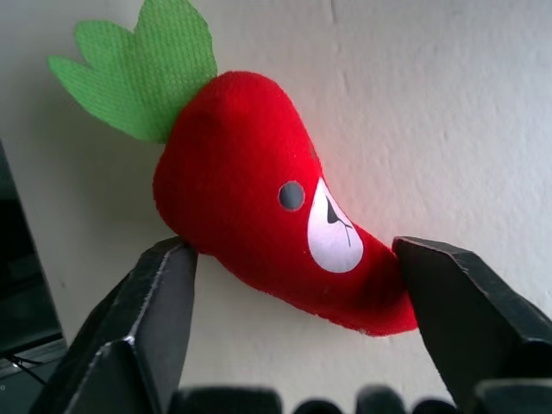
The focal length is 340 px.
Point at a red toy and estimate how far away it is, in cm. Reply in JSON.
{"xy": [240, 189], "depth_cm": 8.1}
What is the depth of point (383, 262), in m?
0.098
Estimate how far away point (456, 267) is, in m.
0.073
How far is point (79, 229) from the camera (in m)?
0.110
